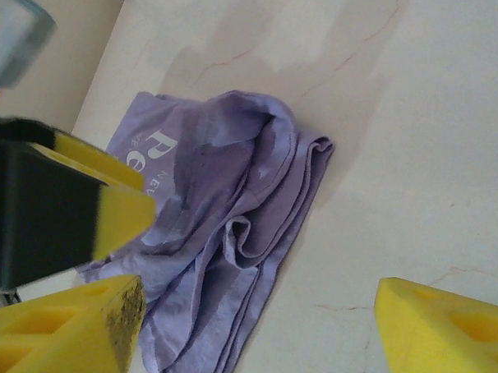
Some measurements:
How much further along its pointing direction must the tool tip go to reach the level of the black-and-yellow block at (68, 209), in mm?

44mm

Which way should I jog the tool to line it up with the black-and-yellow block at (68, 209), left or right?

left

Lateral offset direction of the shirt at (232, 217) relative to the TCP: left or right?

left

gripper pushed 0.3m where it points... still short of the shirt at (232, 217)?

no

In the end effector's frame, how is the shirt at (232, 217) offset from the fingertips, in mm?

left 19mm, down 60mm, forward 127mm

